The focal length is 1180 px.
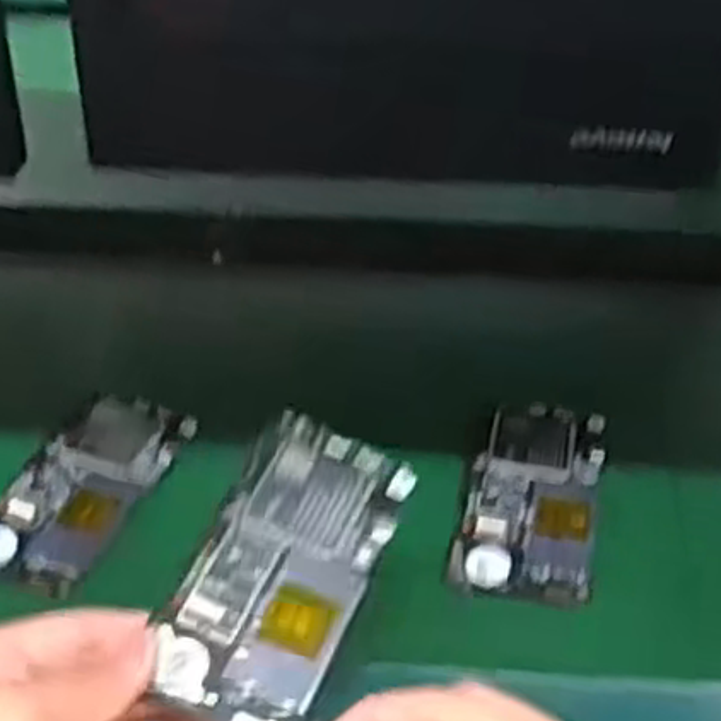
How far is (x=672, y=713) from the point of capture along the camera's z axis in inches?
18.78

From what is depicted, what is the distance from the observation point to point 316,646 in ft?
1.432

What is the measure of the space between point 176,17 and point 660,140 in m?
0.286

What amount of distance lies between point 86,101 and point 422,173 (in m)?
0.201

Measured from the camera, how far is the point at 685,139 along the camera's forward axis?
0.662 meters

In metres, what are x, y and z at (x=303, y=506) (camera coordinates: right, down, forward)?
(-0.023, 0.058, 0.470)

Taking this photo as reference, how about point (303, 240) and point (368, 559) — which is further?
point (303, 240)

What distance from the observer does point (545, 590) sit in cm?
52.9

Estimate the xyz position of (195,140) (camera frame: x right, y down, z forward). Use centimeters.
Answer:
(-9.9, -13.3, 70.9)

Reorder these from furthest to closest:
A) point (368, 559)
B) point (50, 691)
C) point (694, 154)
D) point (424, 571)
point (694, 154) > point (424, 571) > point (368, 559) > point (50, 691)

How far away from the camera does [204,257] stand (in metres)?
0.753

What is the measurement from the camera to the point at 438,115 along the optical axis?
2.255 ft

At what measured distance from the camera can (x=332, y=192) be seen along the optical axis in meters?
0.722

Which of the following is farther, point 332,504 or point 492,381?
point 492,381

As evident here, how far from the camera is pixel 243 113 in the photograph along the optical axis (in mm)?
703

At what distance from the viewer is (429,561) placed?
551 mm

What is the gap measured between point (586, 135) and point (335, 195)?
6.21 inches

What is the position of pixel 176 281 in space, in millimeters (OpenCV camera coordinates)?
(-118, -51, 762)

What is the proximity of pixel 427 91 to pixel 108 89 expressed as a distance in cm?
18.6

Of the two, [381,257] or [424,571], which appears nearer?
[424,571]

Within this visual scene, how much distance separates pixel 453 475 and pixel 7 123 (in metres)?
0.346

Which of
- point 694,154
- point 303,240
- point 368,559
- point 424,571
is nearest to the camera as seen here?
point 368,559

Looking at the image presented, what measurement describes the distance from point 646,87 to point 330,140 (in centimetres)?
18.9
